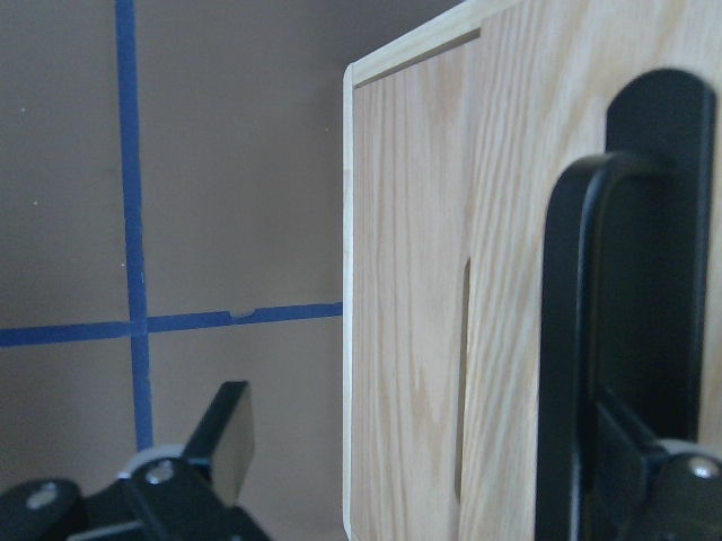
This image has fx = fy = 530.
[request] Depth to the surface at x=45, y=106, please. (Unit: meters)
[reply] 0.282
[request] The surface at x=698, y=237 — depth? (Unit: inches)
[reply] 5.5
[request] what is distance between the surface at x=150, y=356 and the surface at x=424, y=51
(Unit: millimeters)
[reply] 237
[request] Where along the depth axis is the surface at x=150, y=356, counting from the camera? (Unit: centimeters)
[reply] 32.4
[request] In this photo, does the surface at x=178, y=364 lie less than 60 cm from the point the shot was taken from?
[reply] Yes.
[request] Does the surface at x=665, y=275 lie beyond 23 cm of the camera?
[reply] No.
